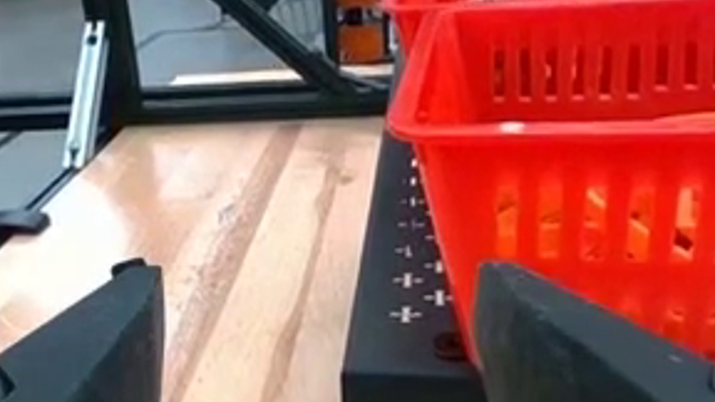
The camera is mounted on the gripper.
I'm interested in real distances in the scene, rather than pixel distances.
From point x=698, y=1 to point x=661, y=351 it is 17.8 cm.
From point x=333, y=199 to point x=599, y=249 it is 45.6 cm.
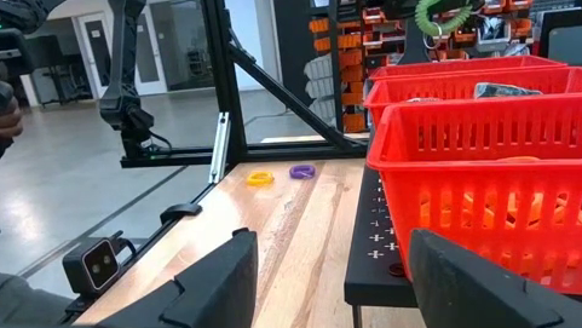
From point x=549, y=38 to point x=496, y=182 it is 222.6 cm.
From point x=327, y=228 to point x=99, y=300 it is 28.5 cm.
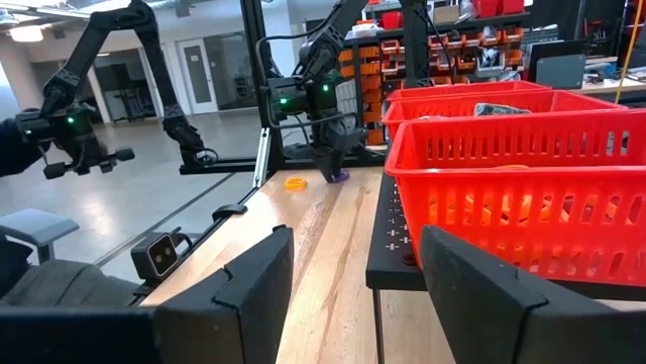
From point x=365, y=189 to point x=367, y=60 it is 246.7 cm.
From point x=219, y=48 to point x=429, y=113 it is 464.1 cm.
